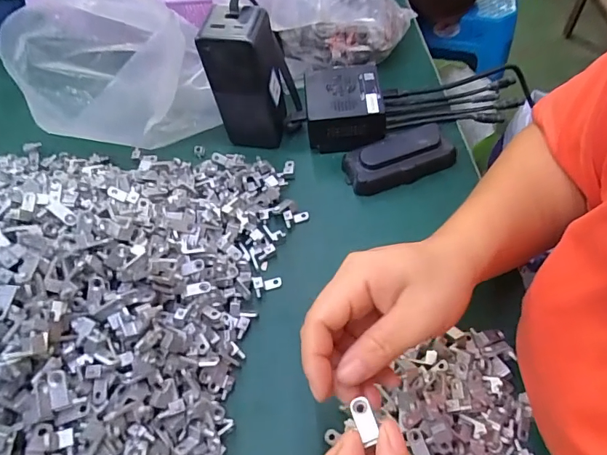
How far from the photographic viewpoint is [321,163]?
1.495 feet

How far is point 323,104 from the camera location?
0.43 m

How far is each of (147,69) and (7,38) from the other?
0.12 m

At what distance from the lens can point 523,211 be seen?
297mm

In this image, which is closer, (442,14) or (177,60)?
(177,60)

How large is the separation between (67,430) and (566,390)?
288 mm

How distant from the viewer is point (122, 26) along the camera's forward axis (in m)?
0.45

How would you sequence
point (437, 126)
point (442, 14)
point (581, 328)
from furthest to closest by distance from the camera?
1. point (442, 14)
2. point (437, 126)
3. point (581, 328)

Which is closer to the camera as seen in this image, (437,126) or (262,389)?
(262,389)

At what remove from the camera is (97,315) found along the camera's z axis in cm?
30.2

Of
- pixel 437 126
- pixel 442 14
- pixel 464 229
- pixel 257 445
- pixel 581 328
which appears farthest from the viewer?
pixel 442 14

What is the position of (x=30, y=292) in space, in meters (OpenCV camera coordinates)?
(-0.173, 0.041, 0.290)

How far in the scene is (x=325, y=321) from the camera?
23.6 centimetres

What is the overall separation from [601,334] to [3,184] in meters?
0.50

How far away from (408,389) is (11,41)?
17.72 inches

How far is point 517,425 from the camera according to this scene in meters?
0.30

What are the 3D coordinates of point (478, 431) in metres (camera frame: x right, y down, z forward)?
(0.113, 0.131, 0.274)

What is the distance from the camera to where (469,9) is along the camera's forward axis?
87.9 cm

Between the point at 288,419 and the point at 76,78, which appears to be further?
the point at 76,78

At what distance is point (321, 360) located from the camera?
0.768 feet

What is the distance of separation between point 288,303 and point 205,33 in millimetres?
234

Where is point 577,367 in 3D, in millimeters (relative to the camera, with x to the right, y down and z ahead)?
(146, 74, 224)

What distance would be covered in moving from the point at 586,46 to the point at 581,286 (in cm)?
152.9
